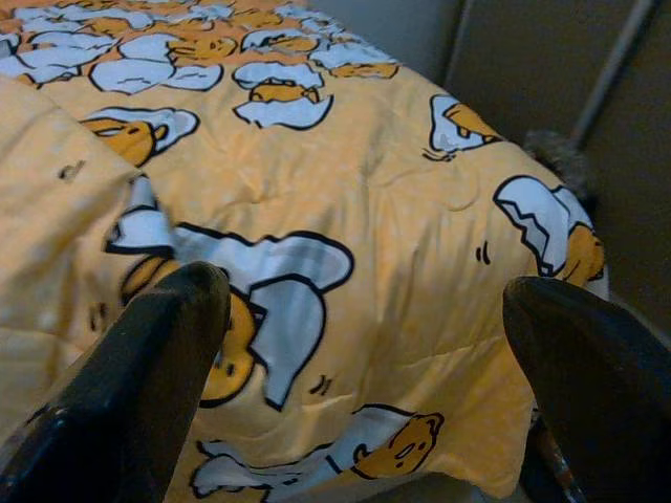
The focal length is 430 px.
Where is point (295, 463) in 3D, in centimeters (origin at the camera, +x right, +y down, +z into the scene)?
(-3.4, 19.7, 38.4)

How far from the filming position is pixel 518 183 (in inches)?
18.41

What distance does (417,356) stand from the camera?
43.7 centimetres

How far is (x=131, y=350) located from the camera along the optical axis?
0.206 ft

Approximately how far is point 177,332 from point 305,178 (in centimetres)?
35.3

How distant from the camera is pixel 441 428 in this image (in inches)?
20.80

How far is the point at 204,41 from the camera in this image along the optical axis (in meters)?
0.779

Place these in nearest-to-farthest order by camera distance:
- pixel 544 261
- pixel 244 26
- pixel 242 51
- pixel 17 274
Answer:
pixel 17 274, pixel 544 261, pixel 242 51, pixel 244 26

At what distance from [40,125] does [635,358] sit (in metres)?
0.423

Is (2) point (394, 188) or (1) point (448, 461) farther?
(1) point (448, 461)

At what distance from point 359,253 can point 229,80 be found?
14.29 inches

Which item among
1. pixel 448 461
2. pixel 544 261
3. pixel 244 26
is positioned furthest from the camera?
pixel 244 26

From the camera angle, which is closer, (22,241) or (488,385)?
(22,241)

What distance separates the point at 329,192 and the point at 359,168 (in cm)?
5.5

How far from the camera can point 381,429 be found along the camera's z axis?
0.464m

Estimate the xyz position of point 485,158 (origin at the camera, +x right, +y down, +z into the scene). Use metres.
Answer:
(0.180, -0.104, 0.497)

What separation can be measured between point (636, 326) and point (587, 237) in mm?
497

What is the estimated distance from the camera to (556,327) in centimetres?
8.1

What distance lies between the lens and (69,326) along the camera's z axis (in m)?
0.303

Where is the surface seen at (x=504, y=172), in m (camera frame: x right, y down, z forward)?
(0.196, -0.085, 0.481)

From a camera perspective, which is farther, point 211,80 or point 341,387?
point 211,80

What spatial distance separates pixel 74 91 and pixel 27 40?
0.289m

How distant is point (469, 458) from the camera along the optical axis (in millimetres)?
549
